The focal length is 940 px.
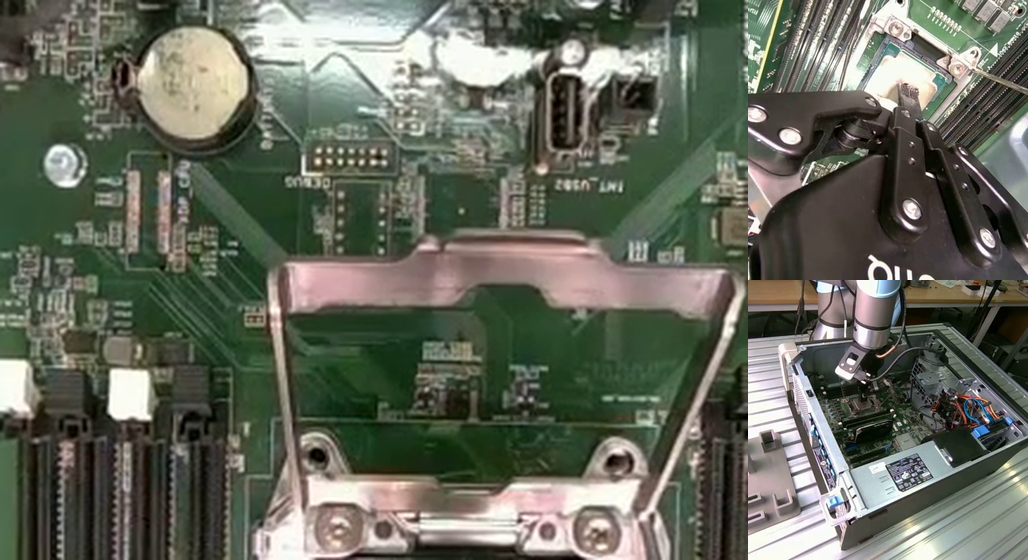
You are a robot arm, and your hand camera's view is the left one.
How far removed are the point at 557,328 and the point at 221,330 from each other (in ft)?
0.204

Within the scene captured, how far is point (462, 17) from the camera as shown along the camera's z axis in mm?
180

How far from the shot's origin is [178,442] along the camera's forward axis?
0.554ft

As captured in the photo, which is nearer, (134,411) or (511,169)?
(134,411)

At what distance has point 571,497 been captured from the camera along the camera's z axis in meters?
0.163

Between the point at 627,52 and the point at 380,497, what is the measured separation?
3.70 inches

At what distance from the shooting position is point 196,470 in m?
0.170

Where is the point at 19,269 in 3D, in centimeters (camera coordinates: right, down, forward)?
(-6.5, -0.2, 17.7)

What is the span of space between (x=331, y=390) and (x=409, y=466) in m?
0.020

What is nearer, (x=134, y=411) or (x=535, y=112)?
(x=134, y=411)

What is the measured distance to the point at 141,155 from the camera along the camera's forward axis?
0.585 feet

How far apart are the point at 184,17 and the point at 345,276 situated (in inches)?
3.23

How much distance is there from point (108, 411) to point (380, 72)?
0.080 metres

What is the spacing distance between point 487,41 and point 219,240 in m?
0.062

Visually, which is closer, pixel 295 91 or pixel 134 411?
pixel 134 411

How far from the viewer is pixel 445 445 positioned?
173mm

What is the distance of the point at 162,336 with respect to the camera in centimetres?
17.6

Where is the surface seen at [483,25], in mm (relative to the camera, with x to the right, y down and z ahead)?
(20, -47, 180)

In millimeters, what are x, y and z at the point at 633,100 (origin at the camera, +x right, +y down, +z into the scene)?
(46, -32, 171)

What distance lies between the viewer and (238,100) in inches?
6.82

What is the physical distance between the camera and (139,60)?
0.572ft
